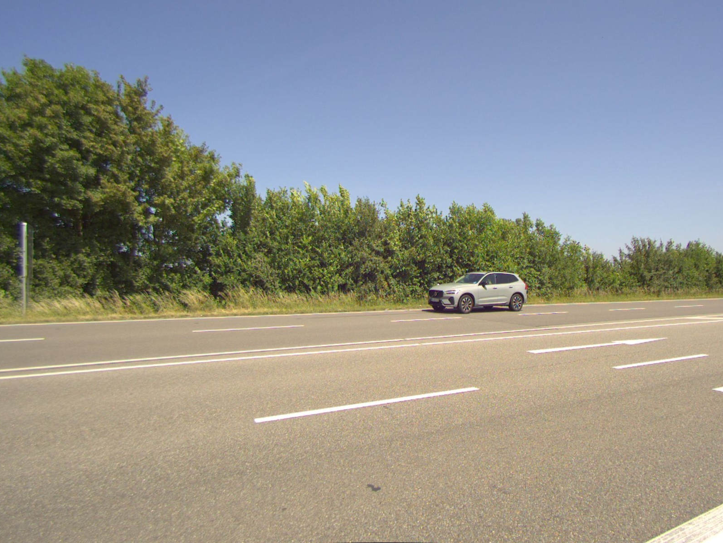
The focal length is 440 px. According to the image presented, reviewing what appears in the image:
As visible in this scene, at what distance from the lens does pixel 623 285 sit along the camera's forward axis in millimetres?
33120

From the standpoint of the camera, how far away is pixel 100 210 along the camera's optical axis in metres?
18.0

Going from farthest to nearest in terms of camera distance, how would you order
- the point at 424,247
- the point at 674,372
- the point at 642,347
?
the point at 424,247 → the point at 642,347 → the point at 674,372

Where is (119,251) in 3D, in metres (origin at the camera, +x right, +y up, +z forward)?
(-10.25, 0.79, 19.52)

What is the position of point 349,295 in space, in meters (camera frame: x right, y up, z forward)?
(-0.55, -1.09, 20.84)

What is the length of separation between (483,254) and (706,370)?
19718 mm

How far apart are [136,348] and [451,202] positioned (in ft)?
72.8

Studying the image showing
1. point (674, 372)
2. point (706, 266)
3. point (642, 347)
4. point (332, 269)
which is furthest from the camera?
point (706, 266)

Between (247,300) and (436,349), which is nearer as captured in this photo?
(436,349)

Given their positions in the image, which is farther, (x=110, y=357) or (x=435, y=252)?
(x=435, y=252)

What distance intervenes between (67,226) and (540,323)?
17.9m

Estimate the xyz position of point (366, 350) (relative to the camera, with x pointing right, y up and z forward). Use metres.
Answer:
(0.10, -1.43, 8.42)

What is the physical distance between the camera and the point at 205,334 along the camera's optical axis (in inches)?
412

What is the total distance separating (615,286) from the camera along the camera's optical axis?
33.3 metres

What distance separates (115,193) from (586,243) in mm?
31225

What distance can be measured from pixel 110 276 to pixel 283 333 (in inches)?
467

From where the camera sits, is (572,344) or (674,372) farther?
(572,344)

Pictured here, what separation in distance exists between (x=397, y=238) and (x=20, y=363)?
20.5 meters

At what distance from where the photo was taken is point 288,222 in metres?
21.5

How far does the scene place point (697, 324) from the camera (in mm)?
12928

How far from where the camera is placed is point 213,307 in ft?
57.2

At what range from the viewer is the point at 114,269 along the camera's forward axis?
19.0 metres

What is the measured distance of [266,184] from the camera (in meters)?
23.4
